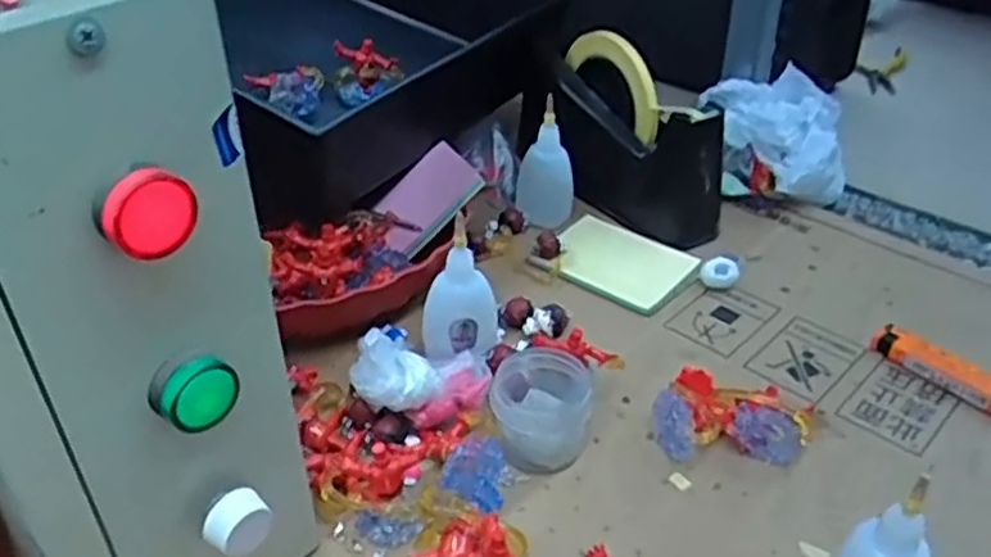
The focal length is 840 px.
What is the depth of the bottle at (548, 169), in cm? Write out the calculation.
Edges: (548, 94), (548, 229)
Physical span ~ 10.2 cm
Span in pixels = 229 - 94 = 135 px
Depth = focal length * physical span / span in pixels = 840 * 10.2 / 135 = 63.5 cm
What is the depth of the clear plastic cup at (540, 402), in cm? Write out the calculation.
Edges: (538, 347), (538, 473)
Physical span ~ 7.0 cm
Span in pixels = 473 - 347 = 126 px
Depth = focal length * physical span / span in pixels = 840 * 7.0 / 126 = 46.7 cm
